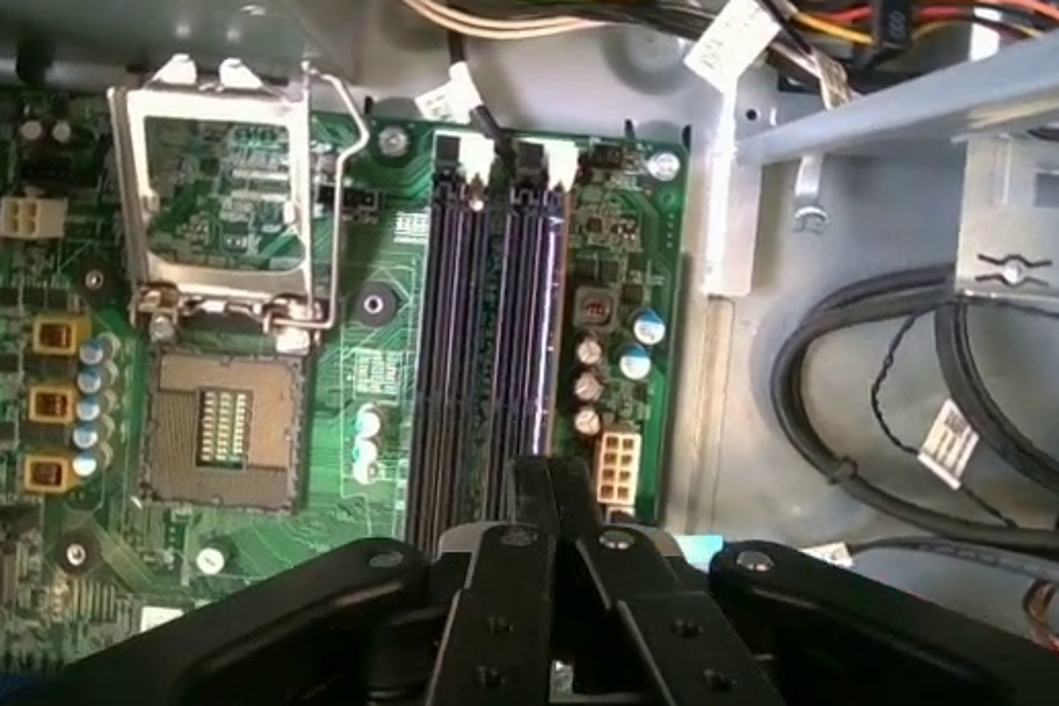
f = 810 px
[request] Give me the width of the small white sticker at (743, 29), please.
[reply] around 0.5 inches
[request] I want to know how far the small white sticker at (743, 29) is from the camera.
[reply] around 7.4 inches
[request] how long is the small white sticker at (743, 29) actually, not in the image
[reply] around 0.8 inches
